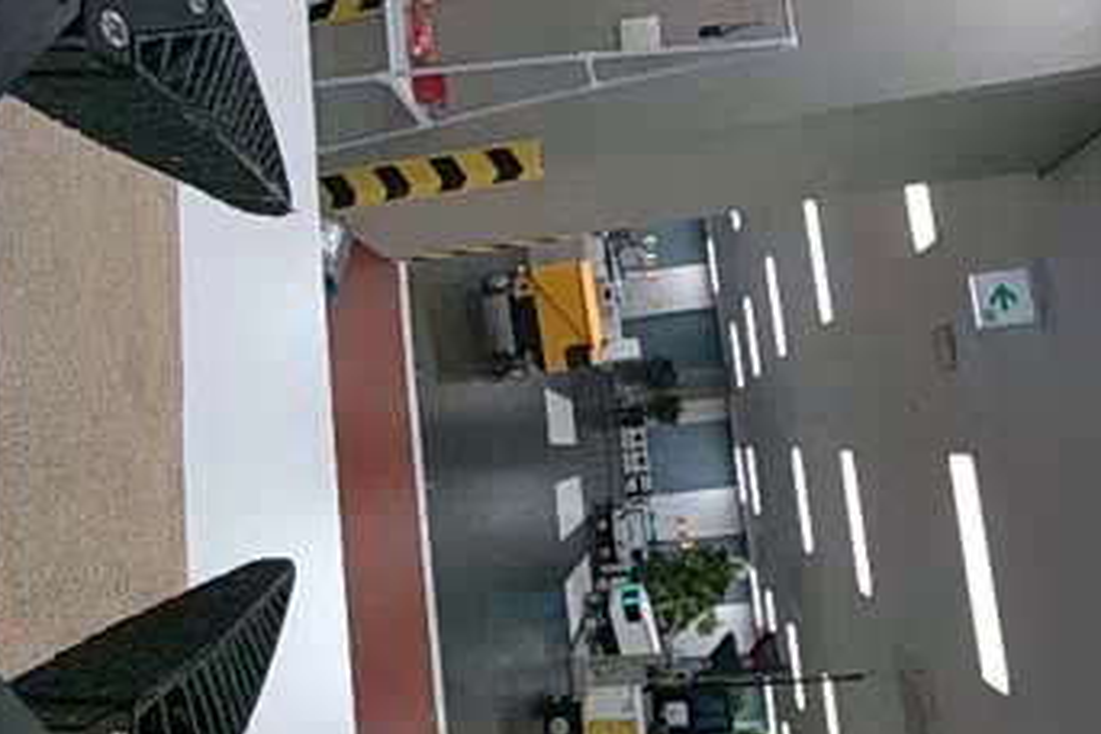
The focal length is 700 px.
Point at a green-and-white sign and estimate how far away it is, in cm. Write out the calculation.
Pixel: (1002, 297)
Edges: (974, 302), (1031, 295)
Apparent size = sqrt((1031 - 974)^2 + (302 - 295)^2) = 57 px
True size: about 22.6 cm
Depth = focal length * true size / apparent size = 700 * 22.6 / 57 = 277.5 cm
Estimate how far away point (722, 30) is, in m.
2.114
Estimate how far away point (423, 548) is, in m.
3.246
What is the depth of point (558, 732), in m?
5.005
